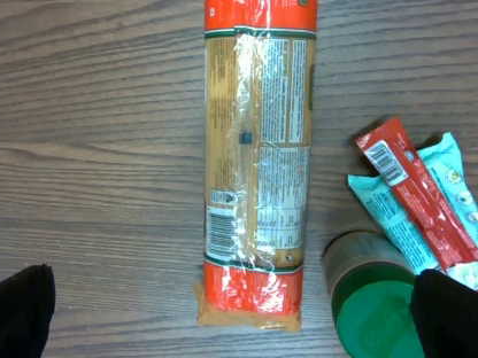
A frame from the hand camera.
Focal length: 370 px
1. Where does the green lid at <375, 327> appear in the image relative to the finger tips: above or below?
Below.
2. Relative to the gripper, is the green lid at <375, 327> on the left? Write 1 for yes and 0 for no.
0
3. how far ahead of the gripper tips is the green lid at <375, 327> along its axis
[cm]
9.6 cm.
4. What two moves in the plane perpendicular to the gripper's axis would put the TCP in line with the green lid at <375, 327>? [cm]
Right 8.8 cm and down 12.9 cm.
